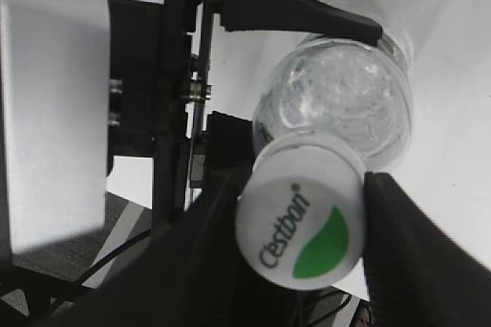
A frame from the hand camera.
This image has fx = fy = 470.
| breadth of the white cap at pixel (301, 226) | 29 millimetres |
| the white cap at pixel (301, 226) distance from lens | 106 millimetres |
